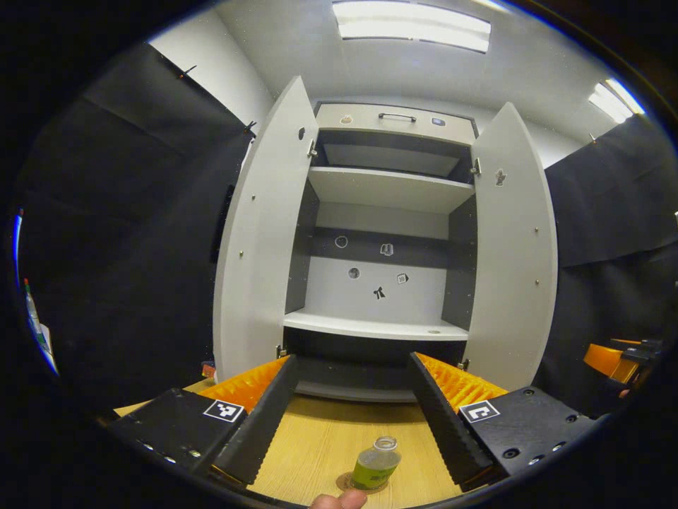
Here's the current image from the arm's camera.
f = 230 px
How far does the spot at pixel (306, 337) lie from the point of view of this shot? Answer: 28.0 inches
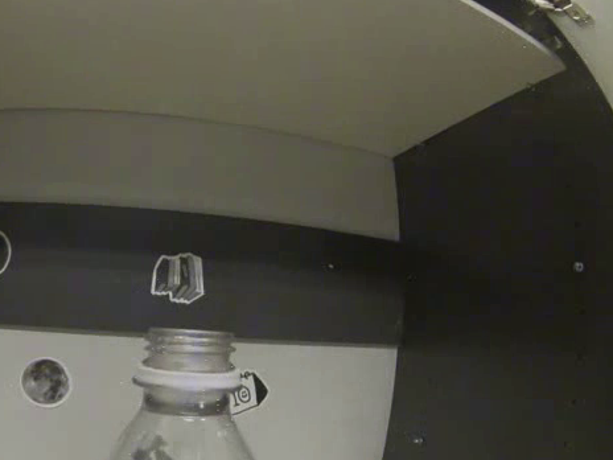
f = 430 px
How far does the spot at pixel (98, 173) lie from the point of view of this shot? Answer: 12.1 inches
